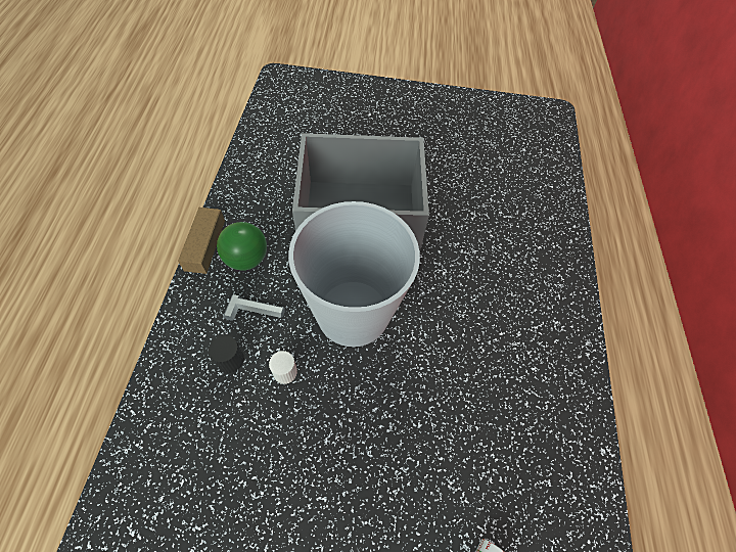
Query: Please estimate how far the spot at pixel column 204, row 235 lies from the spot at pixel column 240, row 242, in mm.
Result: 46 mm
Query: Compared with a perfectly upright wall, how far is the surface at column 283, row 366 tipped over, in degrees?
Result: 89 degrees
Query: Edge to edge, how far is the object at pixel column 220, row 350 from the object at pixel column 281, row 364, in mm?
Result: 24 mm
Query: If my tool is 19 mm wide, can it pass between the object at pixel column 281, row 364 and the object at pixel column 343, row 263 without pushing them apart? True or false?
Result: True
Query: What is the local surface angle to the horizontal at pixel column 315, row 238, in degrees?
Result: 82 degrees
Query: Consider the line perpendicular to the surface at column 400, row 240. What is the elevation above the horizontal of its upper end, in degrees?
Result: 8 degrees
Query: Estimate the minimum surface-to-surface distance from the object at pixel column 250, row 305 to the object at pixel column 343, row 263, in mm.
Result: 25 mm
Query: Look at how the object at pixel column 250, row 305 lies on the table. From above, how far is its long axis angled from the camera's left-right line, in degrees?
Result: 12 degrees
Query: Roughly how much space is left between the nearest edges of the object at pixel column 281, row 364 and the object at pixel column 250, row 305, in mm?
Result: 35 mm
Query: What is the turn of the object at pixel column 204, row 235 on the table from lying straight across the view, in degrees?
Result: 84 degrees
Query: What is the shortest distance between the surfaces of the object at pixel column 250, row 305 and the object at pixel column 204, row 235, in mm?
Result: 34 mm
